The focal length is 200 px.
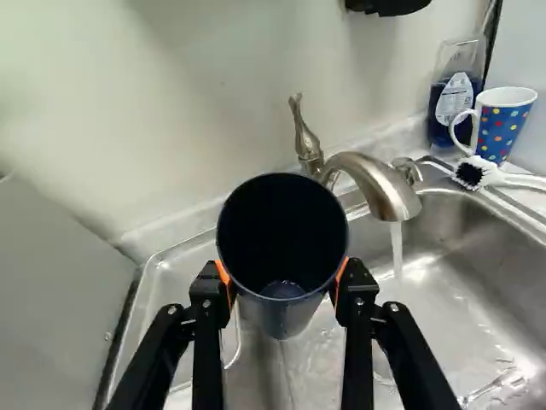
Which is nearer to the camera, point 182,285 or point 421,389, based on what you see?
point 421,389

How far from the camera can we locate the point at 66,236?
1.218 feet

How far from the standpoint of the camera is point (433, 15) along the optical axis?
385 millimetres

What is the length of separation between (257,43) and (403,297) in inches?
24.68

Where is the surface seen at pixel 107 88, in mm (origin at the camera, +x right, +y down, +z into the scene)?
(-298, -215, 343)

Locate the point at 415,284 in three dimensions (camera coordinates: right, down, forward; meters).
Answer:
(0.340, 0.179, 0.511)

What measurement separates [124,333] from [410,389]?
495 mm

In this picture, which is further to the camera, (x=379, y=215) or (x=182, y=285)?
(x=182, y=285)

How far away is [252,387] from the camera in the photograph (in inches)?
13.31

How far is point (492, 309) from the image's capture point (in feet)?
1.352

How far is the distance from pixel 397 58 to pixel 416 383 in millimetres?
551

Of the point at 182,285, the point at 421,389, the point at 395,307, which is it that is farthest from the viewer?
the point at 182,285

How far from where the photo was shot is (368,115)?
0.482 m

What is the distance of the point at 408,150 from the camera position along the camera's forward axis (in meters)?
0.530

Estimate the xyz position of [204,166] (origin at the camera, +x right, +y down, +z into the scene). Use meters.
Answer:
(-0.174, -0.108, 0.465)

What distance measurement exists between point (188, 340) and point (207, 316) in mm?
18

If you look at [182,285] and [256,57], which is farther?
[182,285]

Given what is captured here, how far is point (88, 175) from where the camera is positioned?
1.382 ft

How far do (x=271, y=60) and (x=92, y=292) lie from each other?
54.8 cm

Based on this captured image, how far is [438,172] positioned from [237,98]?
47.9cm

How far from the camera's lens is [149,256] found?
1.773ft

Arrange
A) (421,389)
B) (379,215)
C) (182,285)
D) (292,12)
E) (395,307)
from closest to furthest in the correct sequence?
1. (421,389)
2. (395,307)
3. (379,215)
4. (292,12)
5. (182,285)

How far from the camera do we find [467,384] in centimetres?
36.2
